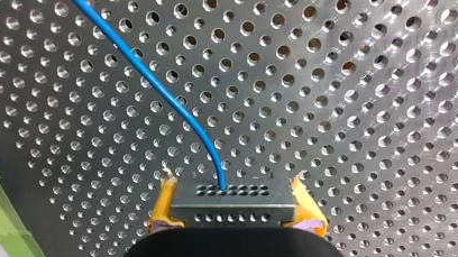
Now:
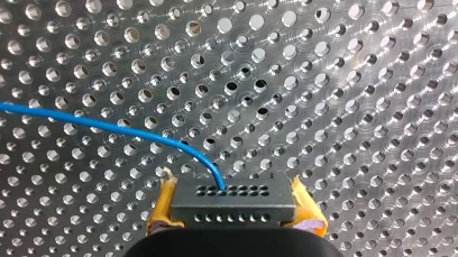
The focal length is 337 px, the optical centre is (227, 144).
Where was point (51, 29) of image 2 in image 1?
out of view
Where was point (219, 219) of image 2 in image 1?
moved
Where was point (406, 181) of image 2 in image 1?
out of view
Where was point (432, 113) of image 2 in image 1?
out of view
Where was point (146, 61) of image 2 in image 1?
out of view
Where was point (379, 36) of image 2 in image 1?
out of view
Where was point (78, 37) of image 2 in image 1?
out of view
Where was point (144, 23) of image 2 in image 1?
out of view
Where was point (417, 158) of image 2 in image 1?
out of view
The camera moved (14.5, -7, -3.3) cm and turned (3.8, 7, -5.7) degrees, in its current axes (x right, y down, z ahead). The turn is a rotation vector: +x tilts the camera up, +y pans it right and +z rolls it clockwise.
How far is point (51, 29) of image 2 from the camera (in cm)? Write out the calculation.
Match in image 1: out of view, so can't triangulate
Depth by eye ≈ 22.0 cm
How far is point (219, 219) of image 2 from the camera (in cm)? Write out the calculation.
Match in image 1: it moved, so can't triangulate
Depth by eye ≈ 11.4 cm
